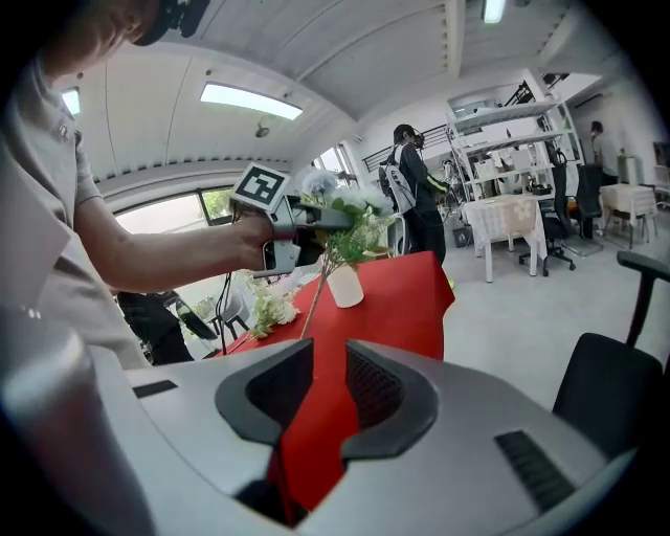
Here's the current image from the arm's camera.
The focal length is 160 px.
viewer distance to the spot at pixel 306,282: 2.1 meters.
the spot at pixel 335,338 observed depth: 0.4 meters.
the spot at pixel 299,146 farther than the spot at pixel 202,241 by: 2.8 meters.
